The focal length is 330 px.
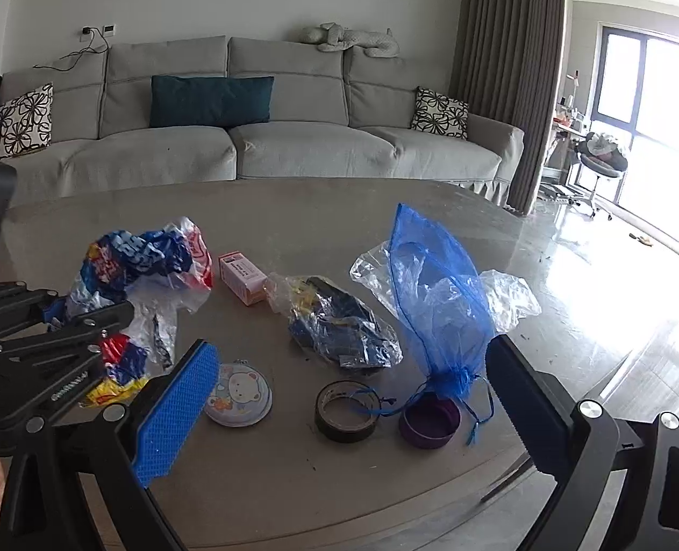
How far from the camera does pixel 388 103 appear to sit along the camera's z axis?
1.91 m

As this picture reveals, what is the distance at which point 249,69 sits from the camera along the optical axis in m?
1.58

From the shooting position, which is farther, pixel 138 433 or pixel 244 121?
pixel 244 121

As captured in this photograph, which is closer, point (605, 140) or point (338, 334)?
point (338, 334)

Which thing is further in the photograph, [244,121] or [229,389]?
[244,121]

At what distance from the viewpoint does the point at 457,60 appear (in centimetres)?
218.1

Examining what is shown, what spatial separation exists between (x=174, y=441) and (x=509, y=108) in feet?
8.25

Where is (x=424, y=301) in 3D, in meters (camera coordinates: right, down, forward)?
(0.071, 0.022, 0.271)

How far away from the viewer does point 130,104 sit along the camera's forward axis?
52.34 inches

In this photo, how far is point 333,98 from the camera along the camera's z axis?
71.13 inches

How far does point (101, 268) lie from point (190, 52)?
1908mm

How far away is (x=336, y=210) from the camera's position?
611 mm

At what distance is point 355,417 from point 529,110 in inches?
91.19

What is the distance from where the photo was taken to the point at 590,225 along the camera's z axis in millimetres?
2186

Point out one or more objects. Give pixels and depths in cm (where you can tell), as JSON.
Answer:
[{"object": "grey sofa", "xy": [244, 146], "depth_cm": 123.8}, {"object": "blue mesh pouch", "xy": [434, 296]}, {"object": "round bear-print tin", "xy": [240, 392], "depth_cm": 24.4}, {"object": "purple ring", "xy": [428, 427]}, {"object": "black tape roll", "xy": [345, 411], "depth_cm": 24.5}, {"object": "small pink box", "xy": [242, 277], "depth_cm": 34.9}]

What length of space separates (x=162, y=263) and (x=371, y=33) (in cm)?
224.7

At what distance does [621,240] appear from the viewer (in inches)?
78.29

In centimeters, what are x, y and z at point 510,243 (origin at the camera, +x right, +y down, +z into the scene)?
(33.3, -6.0, 58.1)
